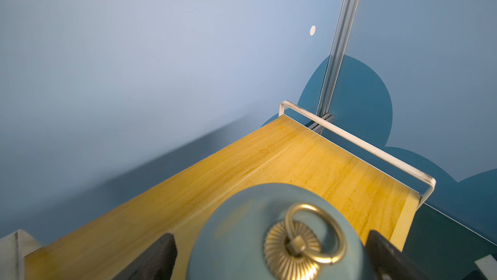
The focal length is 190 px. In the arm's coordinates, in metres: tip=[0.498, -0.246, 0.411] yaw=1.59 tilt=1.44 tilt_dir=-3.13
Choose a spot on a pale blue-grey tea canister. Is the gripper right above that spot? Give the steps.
Pale blue-grey tea canister: pixel (236, 236)
Going straight down, the gripper lands at: (270, 235)
Error right in the image ≈ -0.014 m
Error up in the image ≈ -0.009 m
Image right, in the arm's axes = (cos(yaw), sin(yaw)) = (cos(1.59), sin(1.59)) = (-0.019, 1.000)
Image up, in the arm's axes = (-sin(yaw), cos(yaw)) = (-1.000, -0.019)
Move = error right · image right + error up · image up = -0.014 · (-0.019, 1.000) + (-0.009) · (-1.000, -0.019) = (0.009, -0.014) m
New position = tip + move = (0.498, -0.246) + (0.009, -0.014) = (0.507, -0.260) m
Distance to move = √(0.009² + (-0.014)²) = 0.017 m
Lined up (within 0.02 m)? 0.017 < 0.02, so yes
